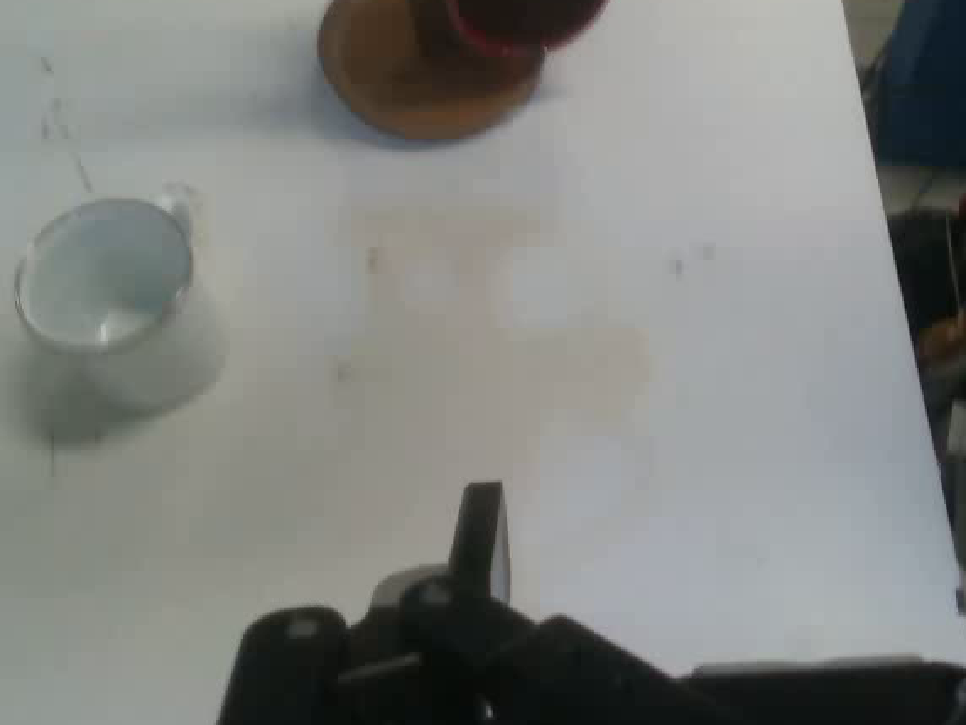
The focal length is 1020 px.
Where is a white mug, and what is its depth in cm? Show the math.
Position in the image: (110, 293)
Endpoints: (87, 205), (147, 409)
Size in pixels = √((147 − 87)² + (409 − 205)²) = 213 px
True size ≈ 11.3 cm
Depth = focal length × true size / size in pixels = 1020 × 11.3 / 213 = 54.1 cm
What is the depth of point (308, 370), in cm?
57.0
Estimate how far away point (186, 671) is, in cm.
49.7
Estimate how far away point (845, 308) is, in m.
0.579
